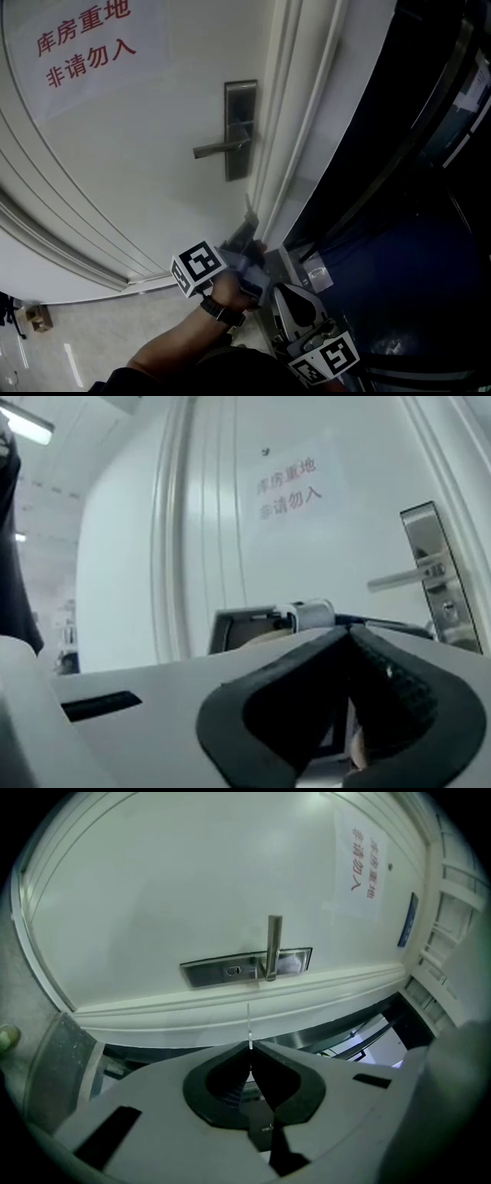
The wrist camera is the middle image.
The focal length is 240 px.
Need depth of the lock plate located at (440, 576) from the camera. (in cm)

32.0 centimetres

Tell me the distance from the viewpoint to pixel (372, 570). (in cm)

41.4 centimetres

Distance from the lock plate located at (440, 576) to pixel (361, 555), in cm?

15.9 centimetres

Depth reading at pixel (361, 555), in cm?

42.8 centimetres

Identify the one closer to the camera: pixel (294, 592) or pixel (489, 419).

pixel (489, 419)

